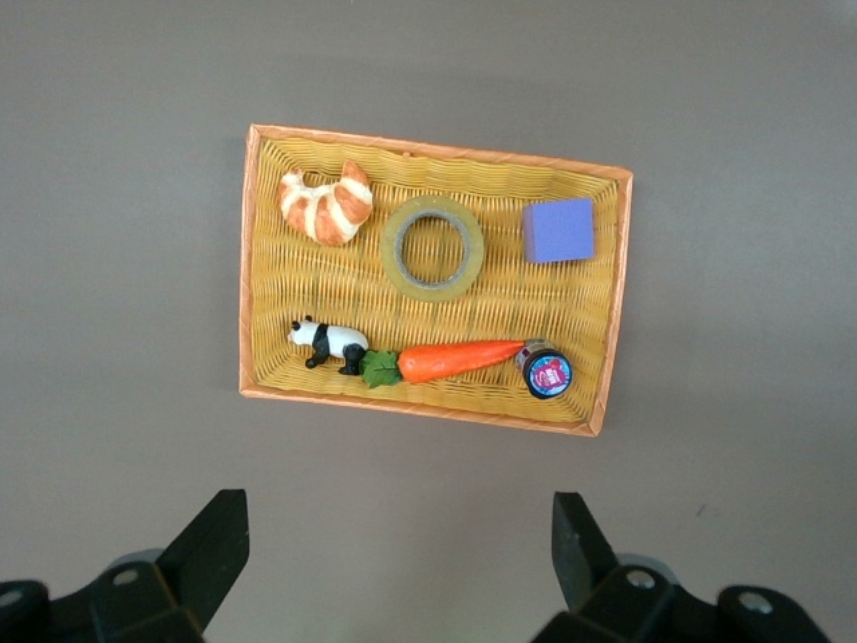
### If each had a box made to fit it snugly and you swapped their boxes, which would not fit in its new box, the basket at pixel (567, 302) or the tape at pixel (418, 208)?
the basket

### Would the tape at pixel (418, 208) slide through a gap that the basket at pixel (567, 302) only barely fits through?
yes

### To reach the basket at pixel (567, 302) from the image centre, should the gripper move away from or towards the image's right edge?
towards

